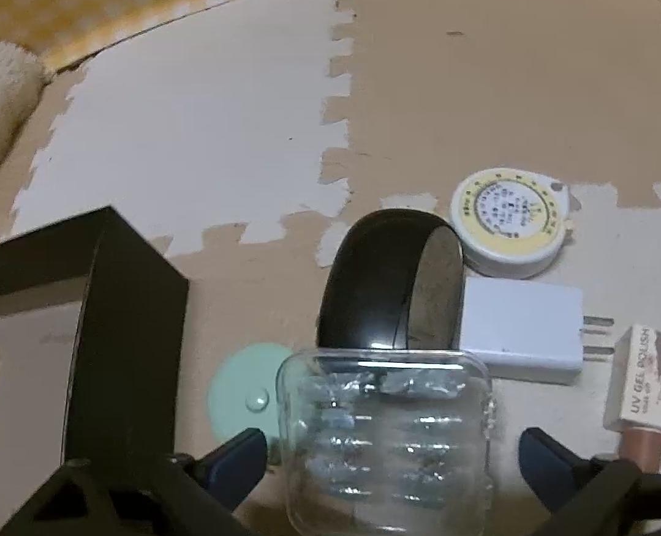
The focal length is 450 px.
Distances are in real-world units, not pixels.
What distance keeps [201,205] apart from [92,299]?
0.112m

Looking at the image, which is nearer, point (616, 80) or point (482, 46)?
point (616, 80)

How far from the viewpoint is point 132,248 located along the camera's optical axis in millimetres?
173

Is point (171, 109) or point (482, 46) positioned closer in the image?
point (482, 46)

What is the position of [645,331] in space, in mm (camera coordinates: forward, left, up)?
(137, -115, -21)

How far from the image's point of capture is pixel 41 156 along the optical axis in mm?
346

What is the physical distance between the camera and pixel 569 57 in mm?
246

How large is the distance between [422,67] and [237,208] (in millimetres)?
144

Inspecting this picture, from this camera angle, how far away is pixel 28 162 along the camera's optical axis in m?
0.350

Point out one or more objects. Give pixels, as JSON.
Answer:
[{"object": "clear case", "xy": [387, 447]}]

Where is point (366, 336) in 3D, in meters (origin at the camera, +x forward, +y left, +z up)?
(0.155, -0.012, -0.023)

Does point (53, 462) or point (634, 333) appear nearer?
point (634, 333)

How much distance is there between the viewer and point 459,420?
116 millimetres

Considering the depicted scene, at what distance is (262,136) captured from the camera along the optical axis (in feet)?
0.872

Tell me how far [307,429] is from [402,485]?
3.2 centimetres

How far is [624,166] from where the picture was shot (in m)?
0.197

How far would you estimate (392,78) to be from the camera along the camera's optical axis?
26.6 centimetres

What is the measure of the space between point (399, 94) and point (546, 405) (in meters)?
0.192
